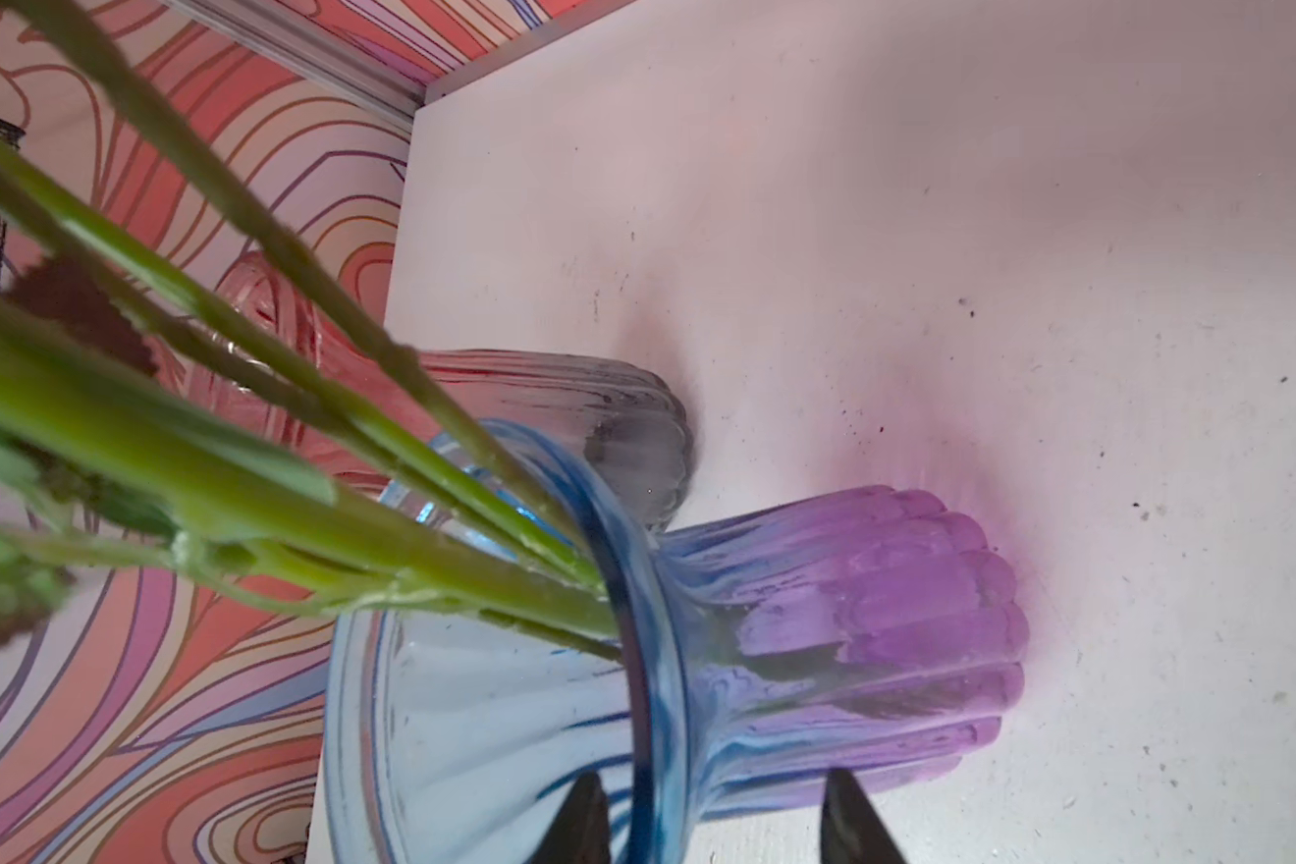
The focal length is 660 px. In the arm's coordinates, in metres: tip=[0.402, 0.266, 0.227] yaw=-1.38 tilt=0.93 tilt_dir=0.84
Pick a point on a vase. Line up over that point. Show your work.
Vase: pixel (600, 405)
Going straight down, the gripper lands at: (1035, 668)
Error right in the picture ~ -0.172 m
Error up in the picture ~ 0.114 m
Picture right, in the arm's axes = (cos(yaw), sin(yaw)) = (cos(-1.38), sin(-1.38)) = (0.190, -0.982)
Picture up, in the arm's axes = (-sin(yaw), cos(yaw)) = (0.982, 0.190)
Move = error right * picture right + error up * picture up = -0.172 * (0.190, -0.982) + 0.114 * (0.982, 0.190) = (0.079, 0.191) m
Target = tip + move = (0.402, 0.266) + (0.079, 0.191) = (0.481, 0.457) m
Distance to move = sqrt(0.079**2 + 0.191**2) = 0.207 m
Lined up before moving (within 0.02 m)? 0.207 >= 0.02, so no
